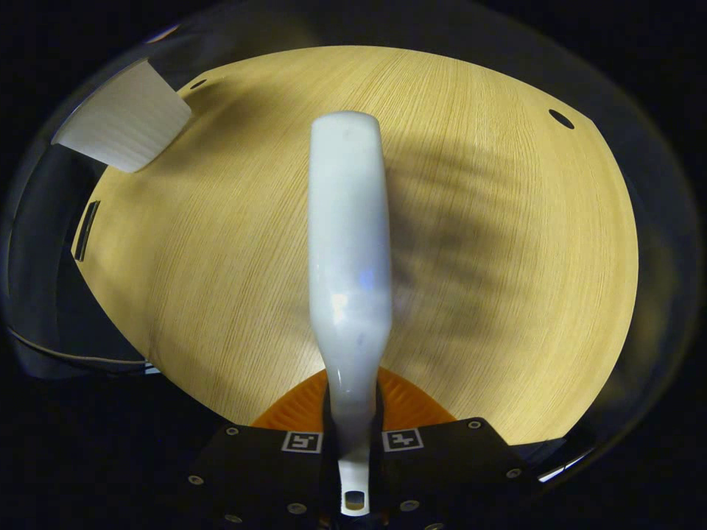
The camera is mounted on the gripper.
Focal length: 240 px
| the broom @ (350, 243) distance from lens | 8.9 cm |
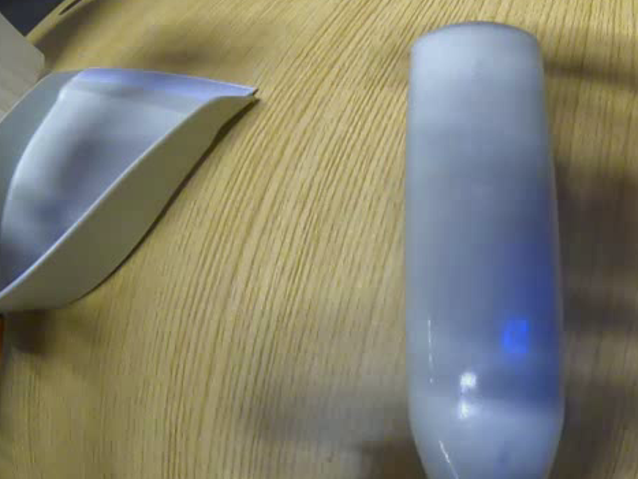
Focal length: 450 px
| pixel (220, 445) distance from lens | 16.9 cm |
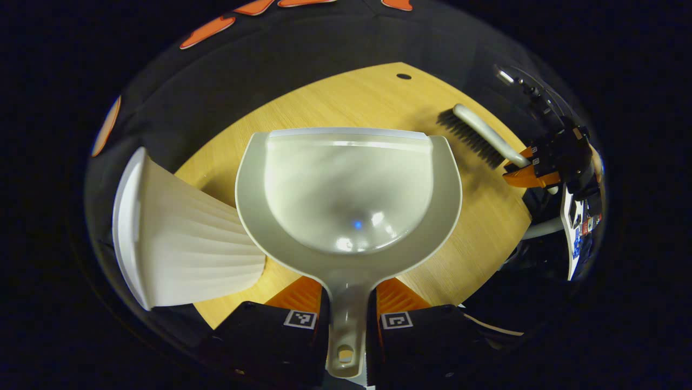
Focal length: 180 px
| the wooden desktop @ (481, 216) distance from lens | 22.9 cm |
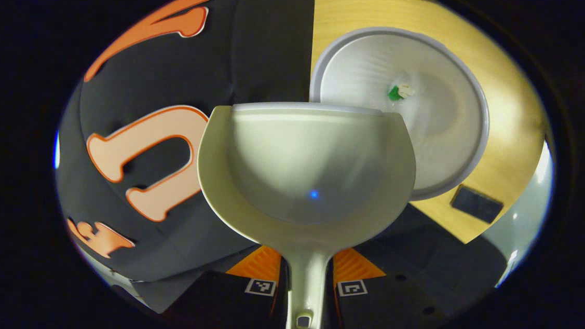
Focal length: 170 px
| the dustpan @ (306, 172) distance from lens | 14.6 cm |
